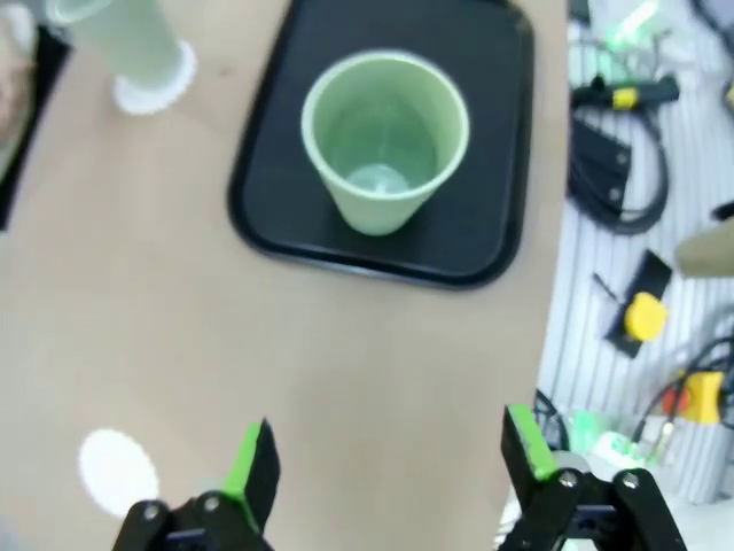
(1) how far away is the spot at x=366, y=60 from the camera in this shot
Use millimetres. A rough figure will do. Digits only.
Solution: 206
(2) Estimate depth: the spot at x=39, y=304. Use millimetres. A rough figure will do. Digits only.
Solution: 351
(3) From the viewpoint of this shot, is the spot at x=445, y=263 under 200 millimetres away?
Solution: No
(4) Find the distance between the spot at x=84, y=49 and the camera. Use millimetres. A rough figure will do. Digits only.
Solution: 376
